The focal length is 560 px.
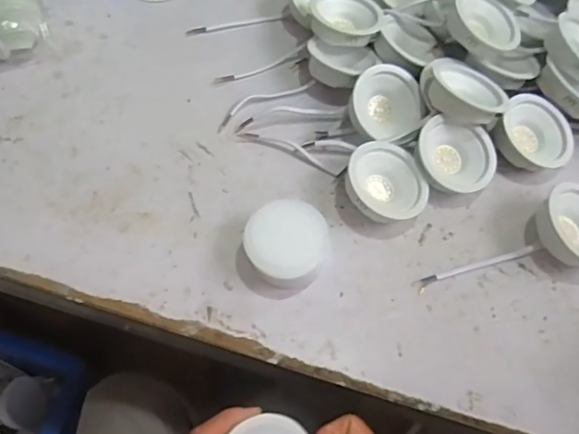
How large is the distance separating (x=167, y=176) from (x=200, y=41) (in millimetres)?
162

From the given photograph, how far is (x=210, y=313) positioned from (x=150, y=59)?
0.895 feet

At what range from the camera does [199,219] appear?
468 mm

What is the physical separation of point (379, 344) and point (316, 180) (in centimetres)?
15.2

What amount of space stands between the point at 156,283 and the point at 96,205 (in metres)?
0.09

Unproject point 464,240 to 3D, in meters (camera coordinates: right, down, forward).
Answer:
(0.145, 0.020, 0.474)

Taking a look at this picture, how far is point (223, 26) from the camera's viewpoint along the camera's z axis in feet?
1.88

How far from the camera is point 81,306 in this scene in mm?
431

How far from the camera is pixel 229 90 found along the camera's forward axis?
20.91 inches

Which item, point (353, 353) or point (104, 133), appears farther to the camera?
point (104, 133)

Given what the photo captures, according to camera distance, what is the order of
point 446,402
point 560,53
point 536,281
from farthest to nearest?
point 560,53
point 536,281
point 446,402

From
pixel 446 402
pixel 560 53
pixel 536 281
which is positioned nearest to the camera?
pixel 446 402

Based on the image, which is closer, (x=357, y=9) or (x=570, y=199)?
(x=570, y=199)

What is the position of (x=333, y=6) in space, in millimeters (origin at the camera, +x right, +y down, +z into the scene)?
(42, -201, 537)

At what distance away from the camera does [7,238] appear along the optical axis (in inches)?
17.46

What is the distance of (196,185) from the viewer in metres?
0.48

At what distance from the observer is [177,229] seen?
46.2 cm

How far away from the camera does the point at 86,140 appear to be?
0.50 m

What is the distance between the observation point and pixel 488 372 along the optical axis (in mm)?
422

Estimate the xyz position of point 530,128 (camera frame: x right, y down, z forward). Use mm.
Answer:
(219, -80, 521)

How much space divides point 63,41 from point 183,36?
121 millimetres

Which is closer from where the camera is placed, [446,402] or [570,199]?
[446,402]

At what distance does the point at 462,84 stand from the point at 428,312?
0.670ft
